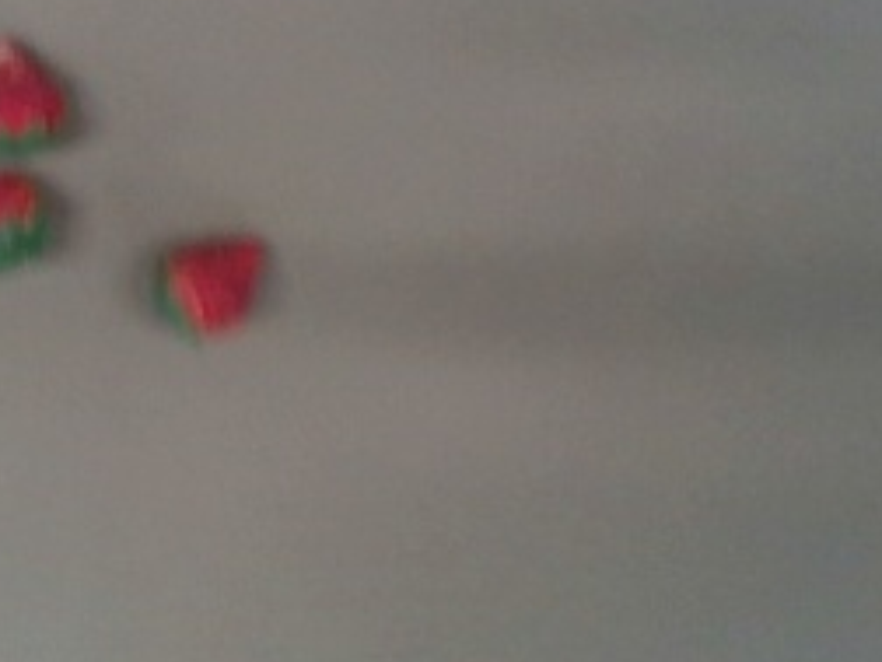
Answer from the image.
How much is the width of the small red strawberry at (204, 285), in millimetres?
32 mm
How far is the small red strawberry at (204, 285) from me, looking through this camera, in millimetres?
433 mm
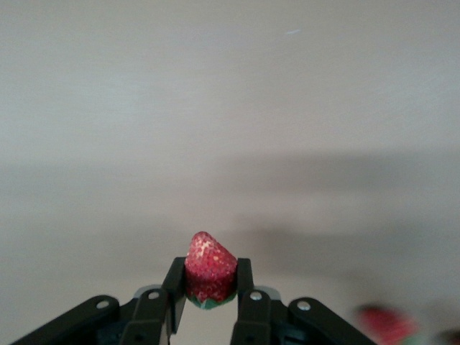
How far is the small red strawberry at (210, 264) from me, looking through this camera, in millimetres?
137 mm
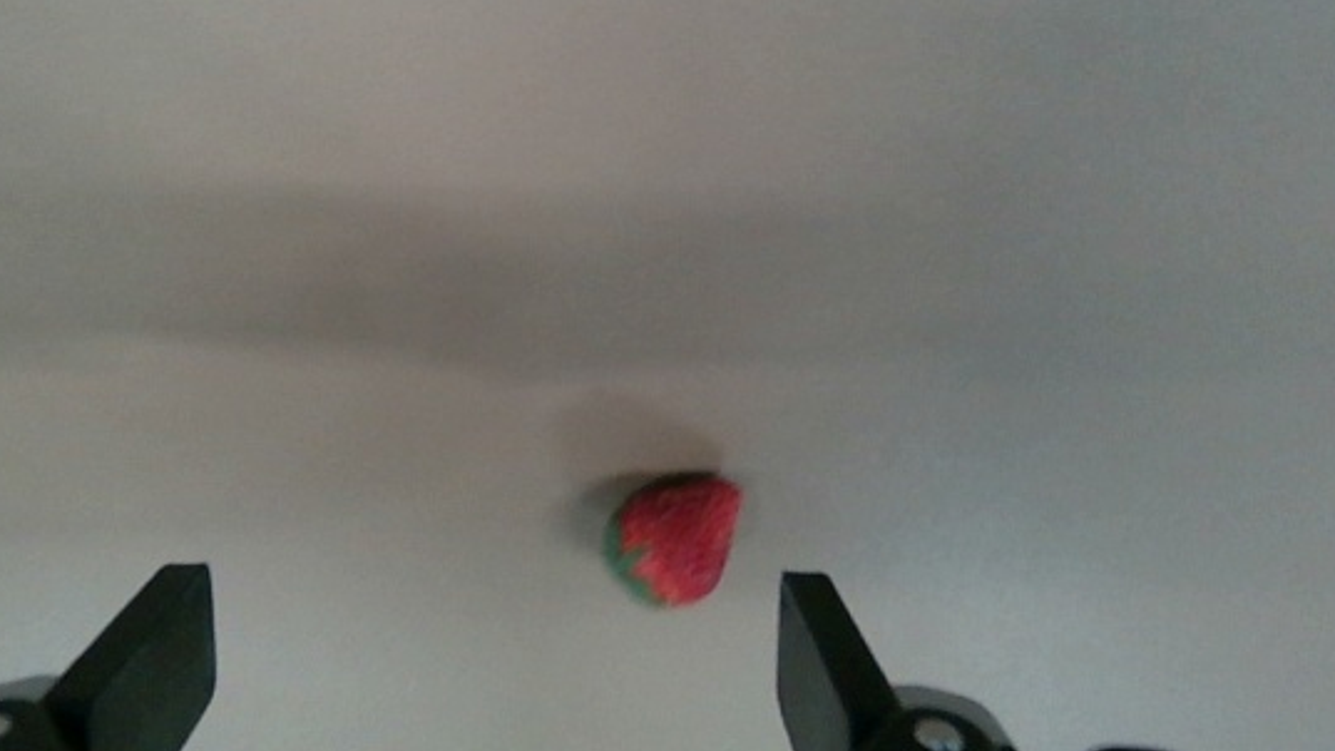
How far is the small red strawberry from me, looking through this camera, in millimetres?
246 mm
